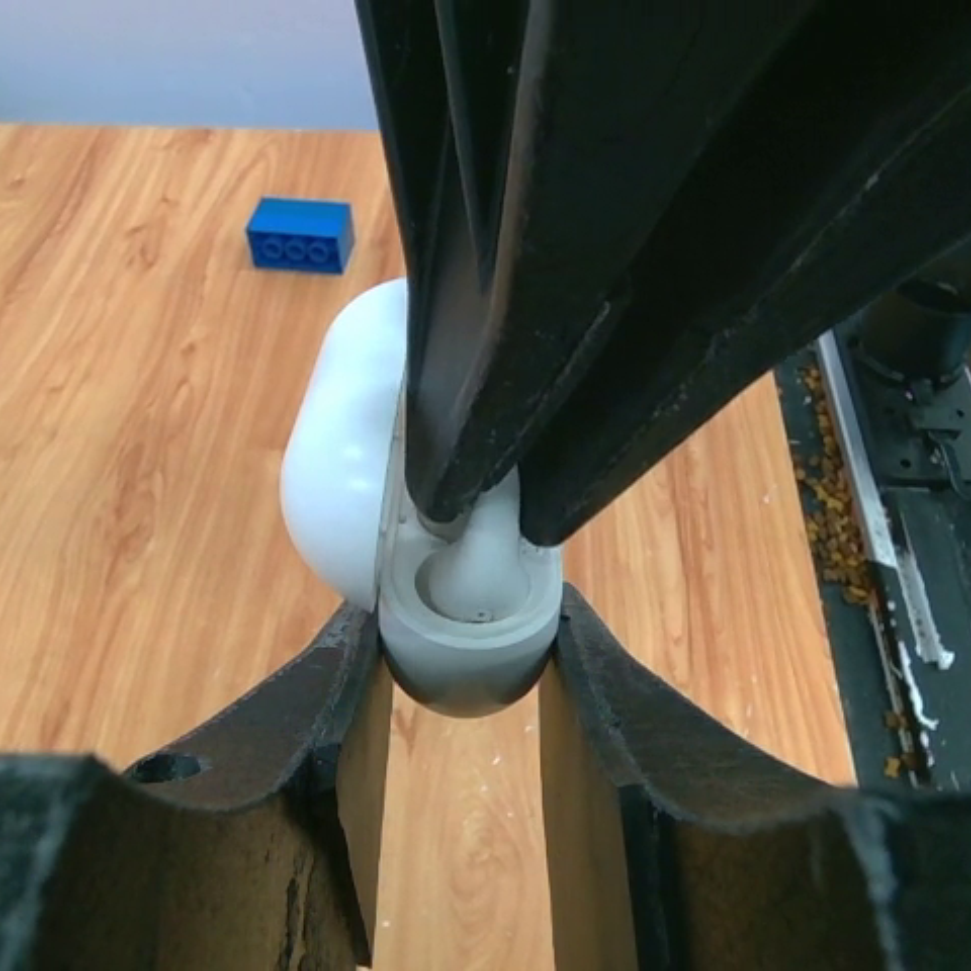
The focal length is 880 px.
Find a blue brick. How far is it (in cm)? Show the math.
Location: (300, 227)
Endpoints: (247, 230), (352, 239)
Size in pixels = sqrt((352 - 247)**2 + (239 - 230)**2) = 105 px
True size ~ 7.0 cm
Distance = focal length * true size / size in pixels = 880 * 7.0 / 105 = 58.7 cm
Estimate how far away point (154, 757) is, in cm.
7.6
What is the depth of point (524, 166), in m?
0.061
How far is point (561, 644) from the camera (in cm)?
11.5
